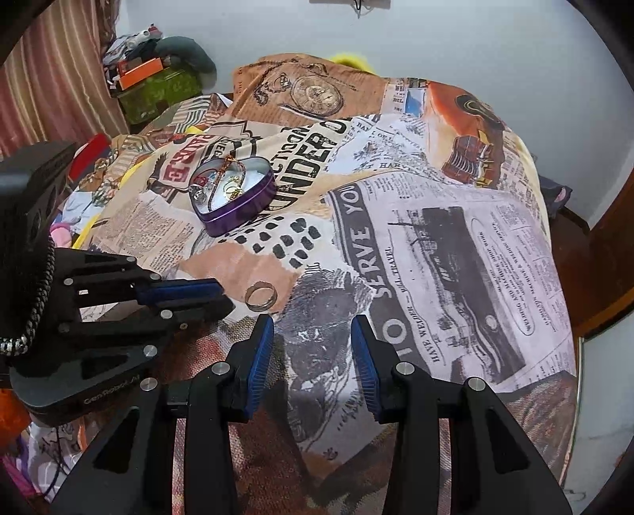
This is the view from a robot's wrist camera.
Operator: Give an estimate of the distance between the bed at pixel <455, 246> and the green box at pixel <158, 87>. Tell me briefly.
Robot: About 65.1 in, straight-line.
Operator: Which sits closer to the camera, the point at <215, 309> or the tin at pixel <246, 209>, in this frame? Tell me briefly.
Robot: The nearer one is the point at <215, 309>.
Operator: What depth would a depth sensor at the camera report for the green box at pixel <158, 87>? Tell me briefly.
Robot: It's roughly 38.1 in from the lens.
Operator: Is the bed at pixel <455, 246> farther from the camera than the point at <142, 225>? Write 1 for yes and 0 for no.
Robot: 0
